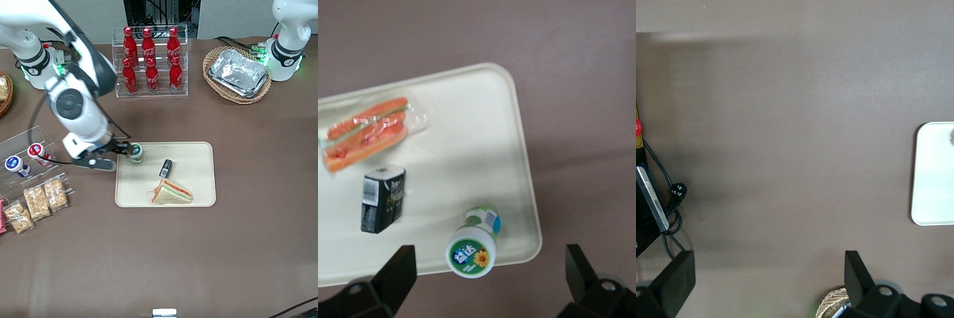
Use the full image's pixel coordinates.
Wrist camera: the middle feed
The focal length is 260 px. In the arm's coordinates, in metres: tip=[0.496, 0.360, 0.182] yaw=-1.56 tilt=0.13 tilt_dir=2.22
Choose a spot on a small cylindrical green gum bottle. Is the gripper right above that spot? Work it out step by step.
Small cylindrical green gum bottle: pixel (471, 244)
Spot straight below the gripper: (516, 171)
Error right in the image ≈ -0.044 m
Error up in the image ≈ -0.060 m
Image right, in the arm's axes = (cos(yaw), sin(yaw)) = (cos(-1.56), sin(-1.56)) = (0.011, -1.000)
Image up, in the arm's axes = (-sin(yaw), cos(yaw)) = (1.000, 0.011)
Move = error right × image right + error up × image up = -0.044 × (0.011, -1.000) + (-0.060) × (1.000, 0.011) = (-0.060, 0.043) m
Target = tip + move = (0.496, 0.360) + (-0.060, 0.043) = (0.436, 0.403) m
Length of the move = √((-0.060)² + 0.043²) = 0.074 m
Lined up (within 0.02 m)? 0.074 ≥ 0.02, so no
